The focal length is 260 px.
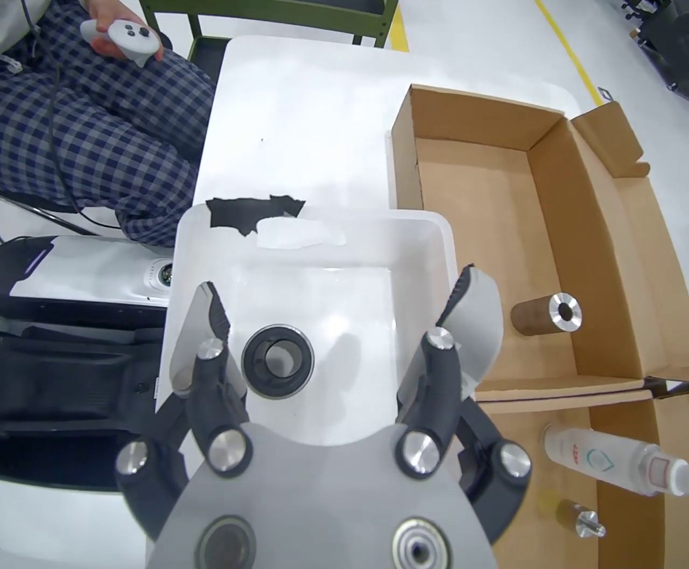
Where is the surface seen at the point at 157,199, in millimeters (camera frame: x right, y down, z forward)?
(-280, -117, 395)

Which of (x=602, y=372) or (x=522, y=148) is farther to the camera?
(x=522, y=148)

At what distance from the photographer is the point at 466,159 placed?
342mm

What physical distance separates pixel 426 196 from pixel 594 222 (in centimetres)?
19.1

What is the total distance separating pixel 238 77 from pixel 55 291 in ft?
1.62

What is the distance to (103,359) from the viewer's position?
0.50 meters

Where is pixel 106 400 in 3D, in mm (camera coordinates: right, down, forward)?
(-450, 247, 478)

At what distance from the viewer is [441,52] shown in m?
1.40

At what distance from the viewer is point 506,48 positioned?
1.54m

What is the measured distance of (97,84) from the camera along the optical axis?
15.02 inches

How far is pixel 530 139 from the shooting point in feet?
1.11

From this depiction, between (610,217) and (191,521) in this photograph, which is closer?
(191,521)

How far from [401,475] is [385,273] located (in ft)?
0.77

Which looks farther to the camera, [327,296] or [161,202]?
[161,202]

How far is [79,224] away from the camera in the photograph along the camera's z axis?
552mm

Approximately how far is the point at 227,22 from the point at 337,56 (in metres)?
1.29

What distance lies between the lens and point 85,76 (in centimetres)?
37.3
